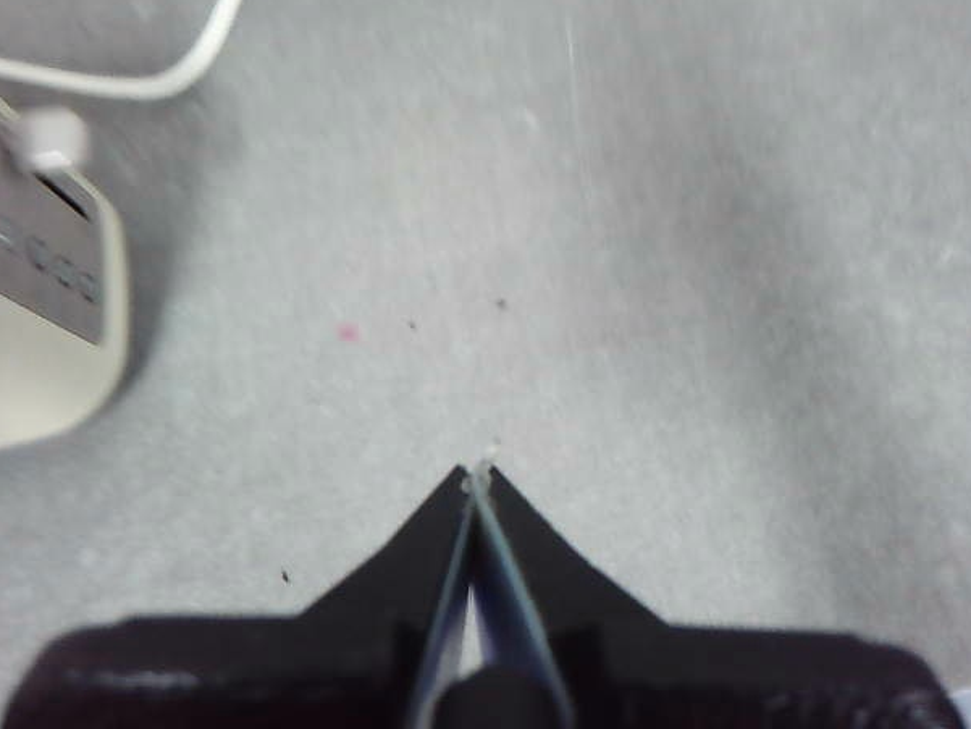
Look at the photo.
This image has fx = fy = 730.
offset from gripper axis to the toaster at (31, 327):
left by 0.19 m and down by 0.03 m
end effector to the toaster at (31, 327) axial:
0.17 m
